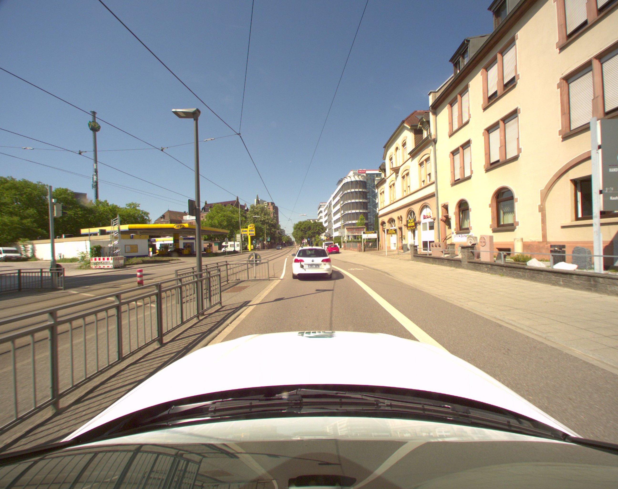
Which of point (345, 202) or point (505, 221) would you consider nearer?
point (505, 221)

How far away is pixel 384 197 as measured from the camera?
30.5 meters

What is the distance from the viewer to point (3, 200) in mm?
50229

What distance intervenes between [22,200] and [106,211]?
16501 millimetres

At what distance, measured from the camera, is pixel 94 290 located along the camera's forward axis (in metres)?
9.80

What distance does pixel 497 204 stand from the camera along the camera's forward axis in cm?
1288

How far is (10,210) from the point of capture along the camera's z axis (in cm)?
4885

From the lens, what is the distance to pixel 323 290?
7.38 m

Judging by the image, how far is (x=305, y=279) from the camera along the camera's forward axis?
32.8 feet

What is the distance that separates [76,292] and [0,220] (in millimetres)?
55564

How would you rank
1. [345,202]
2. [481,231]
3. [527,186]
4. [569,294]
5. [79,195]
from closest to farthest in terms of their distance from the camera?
[569,294] → [527,186] → [481,231] → [345,202] → [79,195]

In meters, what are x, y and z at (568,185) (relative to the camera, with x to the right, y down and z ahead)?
(7.07, -1.58, 6.41)

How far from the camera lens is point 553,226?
9.34 meters

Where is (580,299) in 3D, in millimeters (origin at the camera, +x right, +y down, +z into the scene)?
(5803, 1197, 5022)

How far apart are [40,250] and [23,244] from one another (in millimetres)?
5472

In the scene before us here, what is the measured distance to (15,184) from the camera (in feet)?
177

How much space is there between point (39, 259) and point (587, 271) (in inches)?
2498

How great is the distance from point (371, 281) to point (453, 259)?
4936 mm

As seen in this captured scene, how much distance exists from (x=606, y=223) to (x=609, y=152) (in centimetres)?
278

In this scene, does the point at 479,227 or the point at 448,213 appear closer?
the point at 479,227

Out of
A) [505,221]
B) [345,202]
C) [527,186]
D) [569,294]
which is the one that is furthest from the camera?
[345,202]

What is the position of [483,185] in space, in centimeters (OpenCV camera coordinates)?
(953, -321, 1297)

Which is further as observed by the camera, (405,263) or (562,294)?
(405,263)
